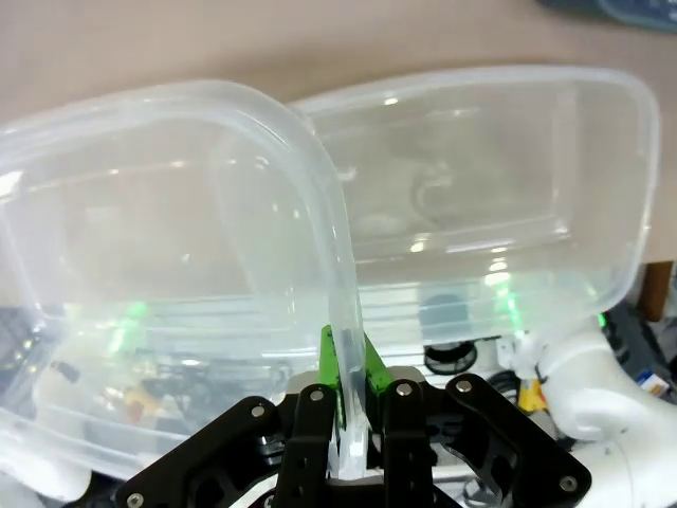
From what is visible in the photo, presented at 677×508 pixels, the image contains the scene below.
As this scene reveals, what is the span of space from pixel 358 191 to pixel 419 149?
0.224 feet

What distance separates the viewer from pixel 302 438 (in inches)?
3.59

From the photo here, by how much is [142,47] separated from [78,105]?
102 mm

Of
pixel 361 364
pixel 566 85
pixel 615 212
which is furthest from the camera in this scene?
pixel 615 212

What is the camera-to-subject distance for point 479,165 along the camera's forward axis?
32.8 centimetres

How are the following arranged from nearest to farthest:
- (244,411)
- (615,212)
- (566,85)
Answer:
(244,411) < (566,85) < (615,212)

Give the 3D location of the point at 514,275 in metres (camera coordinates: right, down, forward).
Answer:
(0.190, 0.015, 0.387)

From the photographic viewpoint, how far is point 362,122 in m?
0.316

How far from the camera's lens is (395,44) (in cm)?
27.7

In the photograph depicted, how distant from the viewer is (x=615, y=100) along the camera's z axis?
0.274 metres

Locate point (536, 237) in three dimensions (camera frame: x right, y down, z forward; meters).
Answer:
(0.204, -0.025, 0.361)

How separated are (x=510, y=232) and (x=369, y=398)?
0.300m

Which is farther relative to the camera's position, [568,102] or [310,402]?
[568,102]

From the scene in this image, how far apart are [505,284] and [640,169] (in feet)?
0.659

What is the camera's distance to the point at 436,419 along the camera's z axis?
104 millimetres

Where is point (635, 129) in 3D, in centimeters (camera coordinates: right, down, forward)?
(29.5, -13.2, 28.6)

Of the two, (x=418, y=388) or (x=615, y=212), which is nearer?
(x=418, y=388)

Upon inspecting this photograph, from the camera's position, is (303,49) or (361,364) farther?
(303,49)

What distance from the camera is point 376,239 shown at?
0.378 meters

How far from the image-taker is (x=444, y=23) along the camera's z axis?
26.3 centimetres

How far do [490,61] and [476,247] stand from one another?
182 millimetres

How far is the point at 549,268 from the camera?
37.7cm

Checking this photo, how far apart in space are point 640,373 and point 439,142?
4.906ft
